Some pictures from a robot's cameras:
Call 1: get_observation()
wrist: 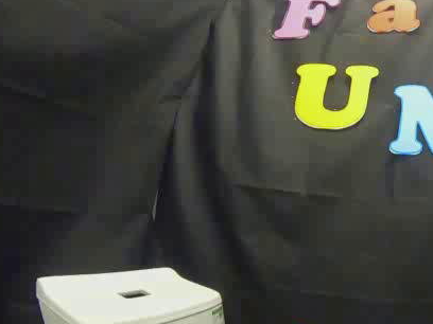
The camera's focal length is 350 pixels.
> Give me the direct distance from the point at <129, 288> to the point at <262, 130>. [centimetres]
Approx. 80.2 cm
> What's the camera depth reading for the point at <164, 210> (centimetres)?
Approx. 137.6 cm
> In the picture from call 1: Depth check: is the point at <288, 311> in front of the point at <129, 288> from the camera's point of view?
Nope
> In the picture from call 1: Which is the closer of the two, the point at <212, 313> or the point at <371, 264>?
The point at <212, 313>
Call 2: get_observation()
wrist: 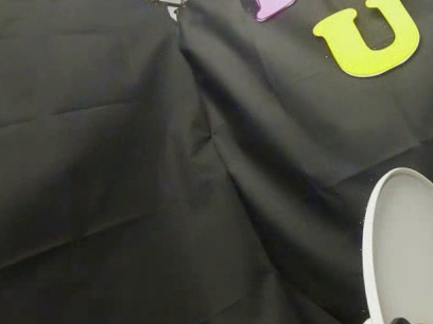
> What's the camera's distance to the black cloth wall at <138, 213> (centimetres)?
Approx. 91.3 cm
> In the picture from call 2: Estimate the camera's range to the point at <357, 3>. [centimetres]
Approx. 94.0 cm
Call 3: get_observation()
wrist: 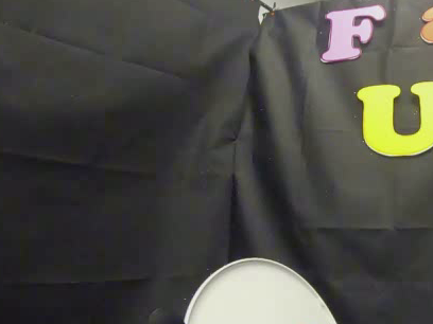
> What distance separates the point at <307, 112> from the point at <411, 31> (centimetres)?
Approx. 52.3 cm
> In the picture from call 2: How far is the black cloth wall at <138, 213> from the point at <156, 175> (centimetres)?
Approx. 13.8 cm
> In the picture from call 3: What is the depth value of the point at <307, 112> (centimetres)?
Approx. 117.0 cm
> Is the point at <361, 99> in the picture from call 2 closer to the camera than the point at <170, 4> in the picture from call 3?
Yep
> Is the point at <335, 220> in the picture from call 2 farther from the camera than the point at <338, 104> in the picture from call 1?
Nope
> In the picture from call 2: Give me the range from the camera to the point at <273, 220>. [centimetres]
Approx. 103.6 cm
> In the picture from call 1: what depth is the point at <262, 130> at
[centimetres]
Approx. 128.7 cm
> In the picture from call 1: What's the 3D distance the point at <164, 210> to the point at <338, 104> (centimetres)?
Approx. 81.0 cm
